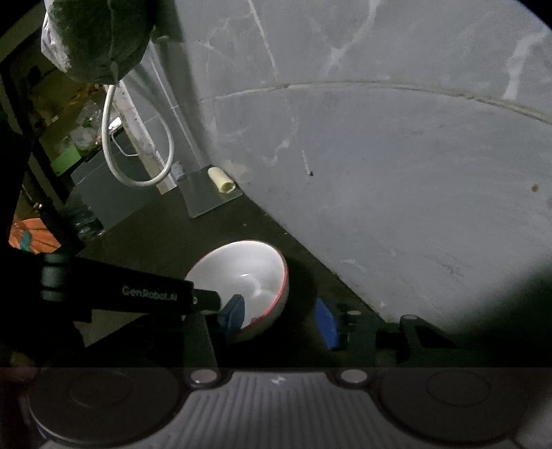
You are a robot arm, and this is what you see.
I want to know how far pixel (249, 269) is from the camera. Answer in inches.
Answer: 7.9
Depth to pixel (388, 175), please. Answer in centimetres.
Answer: 8.4
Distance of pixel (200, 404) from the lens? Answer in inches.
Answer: 1.7
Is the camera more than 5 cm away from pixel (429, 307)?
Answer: Yes
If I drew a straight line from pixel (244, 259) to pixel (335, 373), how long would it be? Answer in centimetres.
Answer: 15.2
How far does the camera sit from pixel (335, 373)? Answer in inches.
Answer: 2.2
